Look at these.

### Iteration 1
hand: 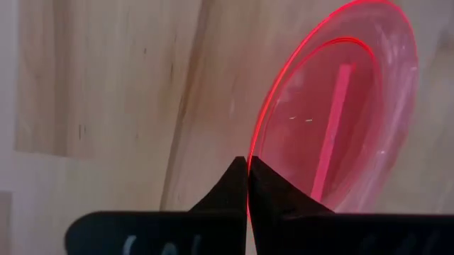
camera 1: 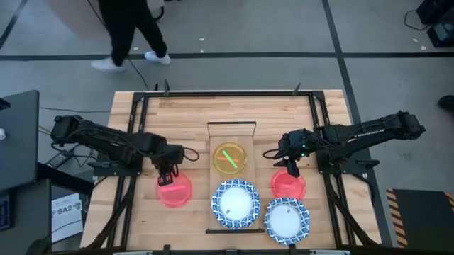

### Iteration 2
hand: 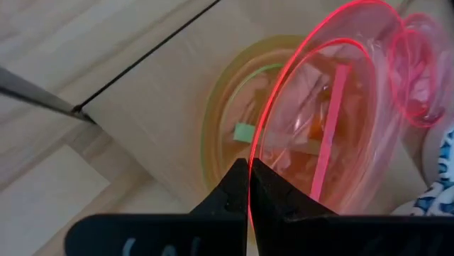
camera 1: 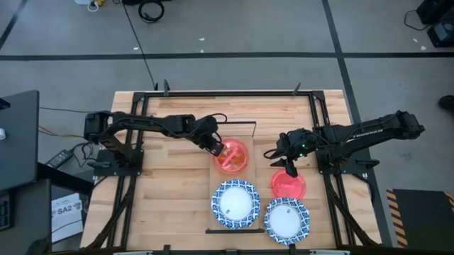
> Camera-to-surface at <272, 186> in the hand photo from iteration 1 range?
The camera sees the surface at <272, 186> in the hand photo from iteration 1 at a depth of 7.4 cm.
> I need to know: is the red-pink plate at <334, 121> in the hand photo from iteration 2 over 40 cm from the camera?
Nope.
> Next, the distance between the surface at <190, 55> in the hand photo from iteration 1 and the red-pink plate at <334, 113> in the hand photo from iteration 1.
The distance from the surface at <190, 55> in the hand photo from iteration 1 to the red-pink plate at <334, 113> in the hand photo from iteration 1 is 11.1 cm.
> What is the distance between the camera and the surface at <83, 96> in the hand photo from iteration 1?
From where the picture was taken, the surface at <83, 96> in the hand photo from iteration 1 is about 13.2 cm away.
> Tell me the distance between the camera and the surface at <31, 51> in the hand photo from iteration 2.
The surface at <31, 51> in the hand photo from iteration 2 lies at roughly 14.2 cm from the camera.
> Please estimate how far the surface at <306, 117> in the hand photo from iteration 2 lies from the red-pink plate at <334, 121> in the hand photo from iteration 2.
The straight-line distance between the surface at <306, 117> in the hand photo from iteration 2 and the red-pink plate at <334, 121> in the hand photo from iteration 2 is 2.5 cm.
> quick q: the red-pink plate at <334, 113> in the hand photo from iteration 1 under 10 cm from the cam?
Nope.
